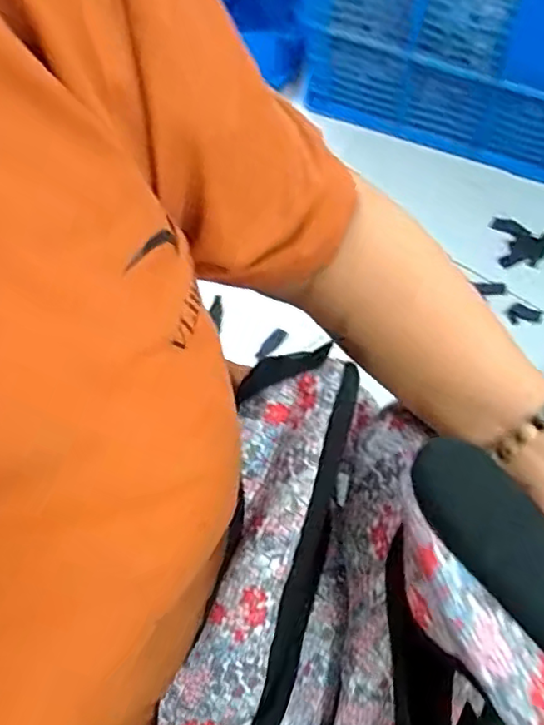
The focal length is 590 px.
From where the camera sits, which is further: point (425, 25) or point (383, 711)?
point (425, 25)

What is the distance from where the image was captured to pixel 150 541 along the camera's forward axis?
23.0cm

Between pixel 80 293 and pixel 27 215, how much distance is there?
2.6 centimetres

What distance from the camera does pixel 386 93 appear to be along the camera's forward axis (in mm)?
1201

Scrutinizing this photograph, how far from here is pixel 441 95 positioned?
1156 mm

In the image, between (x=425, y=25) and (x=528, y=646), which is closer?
(x=528, y=646)

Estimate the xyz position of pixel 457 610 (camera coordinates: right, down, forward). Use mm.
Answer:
(75, 101, 216)

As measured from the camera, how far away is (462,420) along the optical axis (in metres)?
0.307

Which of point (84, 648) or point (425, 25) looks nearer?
point (84, 648)

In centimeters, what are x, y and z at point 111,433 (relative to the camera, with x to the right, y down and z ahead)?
(-5.8, 3.0, 21.9)

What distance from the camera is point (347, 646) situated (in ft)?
0.968

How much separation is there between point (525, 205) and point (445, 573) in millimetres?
1055

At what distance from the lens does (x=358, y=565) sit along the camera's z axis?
0.316 meters

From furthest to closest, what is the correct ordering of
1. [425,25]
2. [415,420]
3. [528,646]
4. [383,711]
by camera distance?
[425,25], [415,420], [383,711], [528,646]

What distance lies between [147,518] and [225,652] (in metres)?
0.109

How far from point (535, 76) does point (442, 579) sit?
104.0 cm

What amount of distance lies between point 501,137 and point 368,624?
1065 millimetres

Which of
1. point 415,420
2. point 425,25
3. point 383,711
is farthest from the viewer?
point 425,25

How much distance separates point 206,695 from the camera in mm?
283

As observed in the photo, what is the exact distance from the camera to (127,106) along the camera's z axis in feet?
0.720

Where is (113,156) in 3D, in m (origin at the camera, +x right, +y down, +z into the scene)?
(-0.050, -0.059, 0.216)

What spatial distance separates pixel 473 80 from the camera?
111.1 centimetres
